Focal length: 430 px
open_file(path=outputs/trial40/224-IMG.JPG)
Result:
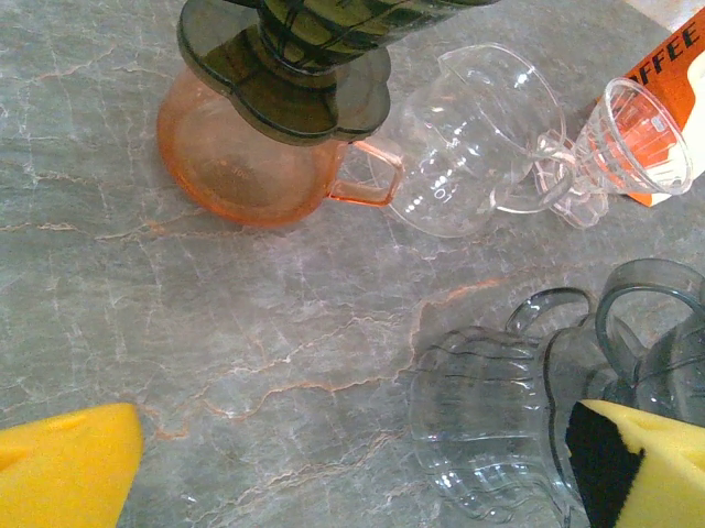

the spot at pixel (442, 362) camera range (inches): 9.6
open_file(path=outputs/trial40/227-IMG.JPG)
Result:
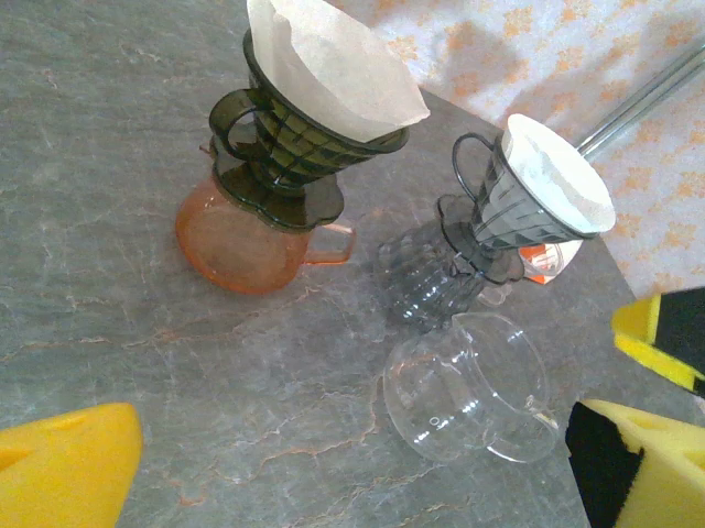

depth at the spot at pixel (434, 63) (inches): 28.7
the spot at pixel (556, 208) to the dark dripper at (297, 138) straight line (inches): 6.8
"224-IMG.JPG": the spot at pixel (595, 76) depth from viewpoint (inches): 20.6
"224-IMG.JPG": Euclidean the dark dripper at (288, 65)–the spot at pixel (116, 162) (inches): 4.6
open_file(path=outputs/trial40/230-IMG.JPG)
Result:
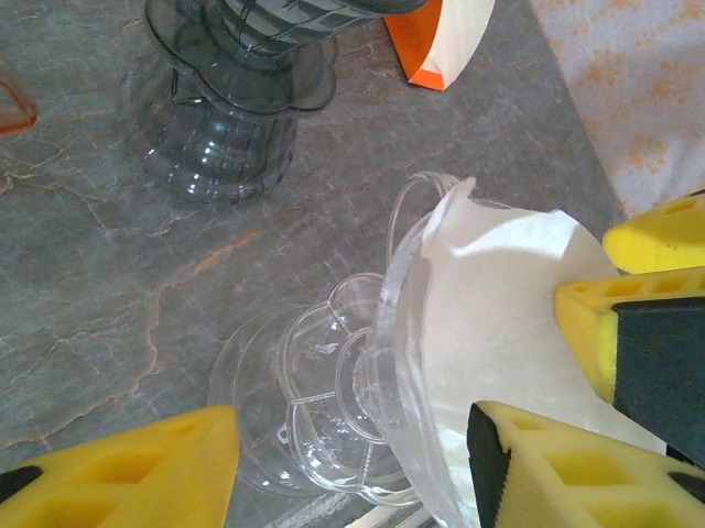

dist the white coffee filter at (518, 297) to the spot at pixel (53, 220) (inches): 9.1
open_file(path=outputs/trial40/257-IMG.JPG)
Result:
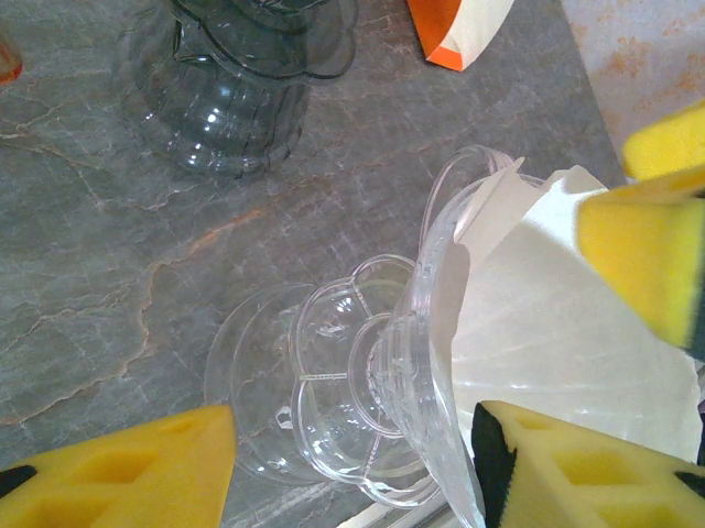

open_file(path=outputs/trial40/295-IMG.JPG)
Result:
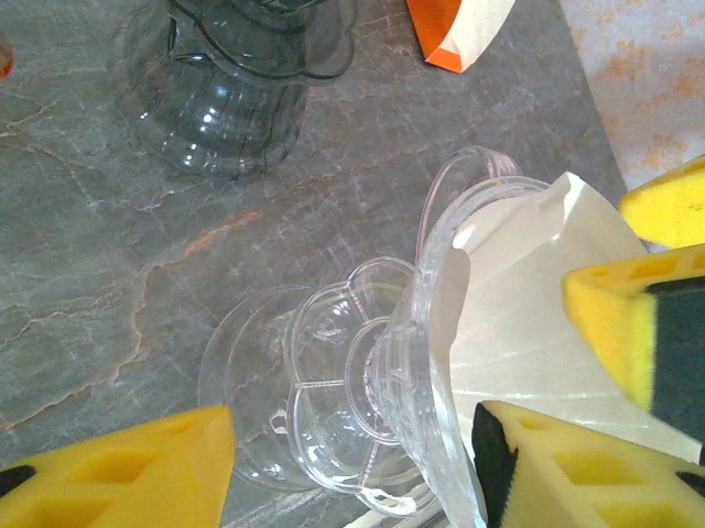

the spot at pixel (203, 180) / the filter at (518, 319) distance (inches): 7.5
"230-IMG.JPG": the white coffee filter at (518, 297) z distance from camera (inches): 5.7
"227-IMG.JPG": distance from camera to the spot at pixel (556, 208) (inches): 11.1
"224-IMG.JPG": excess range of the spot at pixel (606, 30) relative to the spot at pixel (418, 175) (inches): 12.0
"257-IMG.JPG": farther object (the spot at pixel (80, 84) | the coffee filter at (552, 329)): spot at pixel (80, 84)
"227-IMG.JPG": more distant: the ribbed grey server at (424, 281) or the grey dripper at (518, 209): ribbed grey server
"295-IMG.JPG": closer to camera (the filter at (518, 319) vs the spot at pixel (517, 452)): spot at pixel (517, 452)
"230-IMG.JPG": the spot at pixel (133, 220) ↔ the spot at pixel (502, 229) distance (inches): 8.2
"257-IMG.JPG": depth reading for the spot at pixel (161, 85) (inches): 8.2
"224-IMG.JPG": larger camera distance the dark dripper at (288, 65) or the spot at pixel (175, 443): spot at pixel (175, 443)
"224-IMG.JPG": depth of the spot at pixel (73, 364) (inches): 7.4
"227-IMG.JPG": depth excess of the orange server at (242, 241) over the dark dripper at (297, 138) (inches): 4.9
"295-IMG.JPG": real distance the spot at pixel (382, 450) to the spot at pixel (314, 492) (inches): 2.0
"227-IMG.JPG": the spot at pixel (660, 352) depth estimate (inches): 10.9
